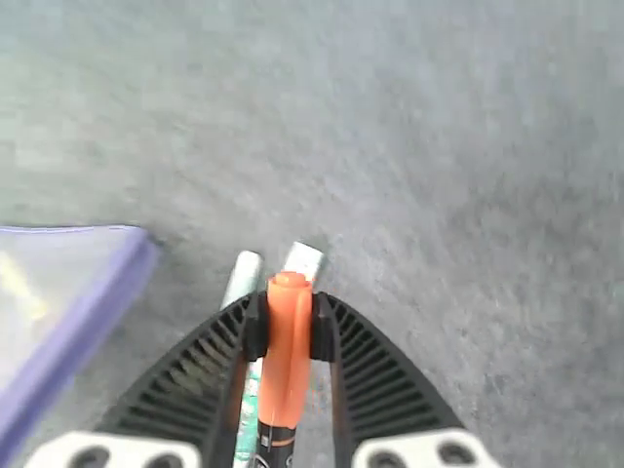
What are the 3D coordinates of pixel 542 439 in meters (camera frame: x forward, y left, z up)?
(0.248, -0.132, -0.118)

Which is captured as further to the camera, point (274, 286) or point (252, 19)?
point (252, 19)

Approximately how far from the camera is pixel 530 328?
258 millimetres

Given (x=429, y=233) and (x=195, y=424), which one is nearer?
(x=195, y=424)

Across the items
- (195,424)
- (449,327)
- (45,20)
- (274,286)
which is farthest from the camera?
(45,20)

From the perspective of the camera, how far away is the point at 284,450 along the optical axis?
0.134 m

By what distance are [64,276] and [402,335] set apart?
237mm

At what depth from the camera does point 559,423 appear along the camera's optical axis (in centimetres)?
24.8

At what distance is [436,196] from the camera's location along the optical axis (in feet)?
0.916

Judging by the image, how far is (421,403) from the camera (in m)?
0.089

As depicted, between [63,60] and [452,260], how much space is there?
32.8cm

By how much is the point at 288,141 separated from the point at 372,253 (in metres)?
0.096

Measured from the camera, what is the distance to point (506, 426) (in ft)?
0.828

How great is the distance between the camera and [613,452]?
9.46 inches

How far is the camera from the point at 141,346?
0.982 ft

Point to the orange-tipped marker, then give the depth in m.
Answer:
(289, 342), 0.128 m

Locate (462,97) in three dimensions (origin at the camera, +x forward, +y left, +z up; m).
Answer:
(0.287, -0.100, 0.085)

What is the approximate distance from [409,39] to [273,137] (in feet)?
0.372
